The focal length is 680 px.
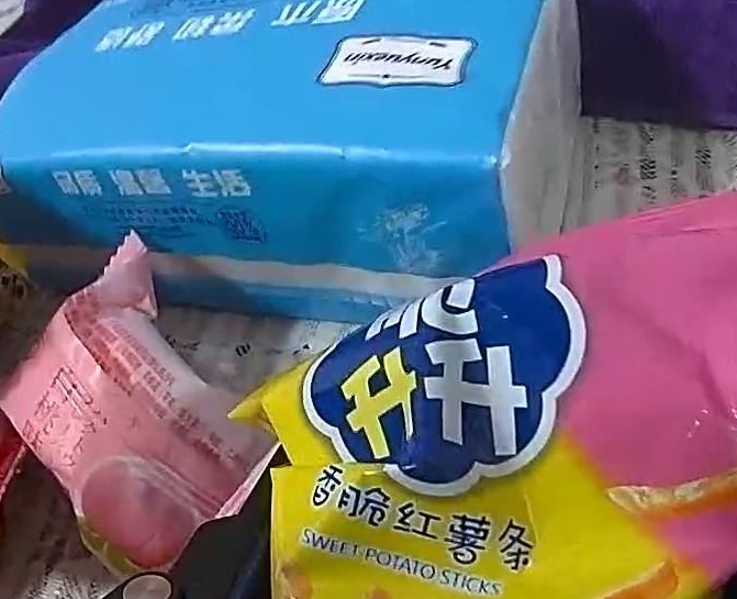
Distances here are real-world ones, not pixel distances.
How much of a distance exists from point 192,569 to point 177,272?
0.089 metres

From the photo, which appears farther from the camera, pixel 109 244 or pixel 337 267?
pixel 109 244

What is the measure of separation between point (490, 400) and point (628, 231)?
2.8 cm

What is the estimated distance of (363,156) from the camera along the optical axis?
0.110m

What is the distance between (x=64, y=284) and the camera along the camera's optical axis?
186mm

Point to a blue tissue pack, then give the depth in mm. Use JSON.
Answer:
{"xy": [293, 133], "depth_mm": 116}

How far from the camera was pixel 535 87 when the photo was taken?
114 mm

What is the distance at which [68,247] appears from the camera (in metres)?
0.166

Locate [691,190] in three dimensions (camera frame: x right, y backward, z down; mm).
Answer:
(81, -157, -28)

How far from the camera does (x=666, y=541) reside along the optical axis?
69mm

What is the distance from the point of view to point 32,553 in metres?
0.139

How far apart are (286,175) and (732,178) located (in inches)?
4.53

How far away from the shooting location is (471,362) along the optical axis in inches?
3.13

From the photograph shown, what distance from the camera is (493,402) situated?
77 millimetres

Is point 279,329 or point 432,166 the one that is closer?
point 432,166

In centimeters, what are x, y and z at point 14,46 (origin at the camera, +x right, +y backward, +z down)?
(-17.6, -27.8, -11.7)

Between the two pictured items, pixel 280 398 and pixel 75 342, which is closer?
pixel 280 398

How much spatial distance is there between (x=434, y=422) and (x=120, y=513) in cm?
7.6
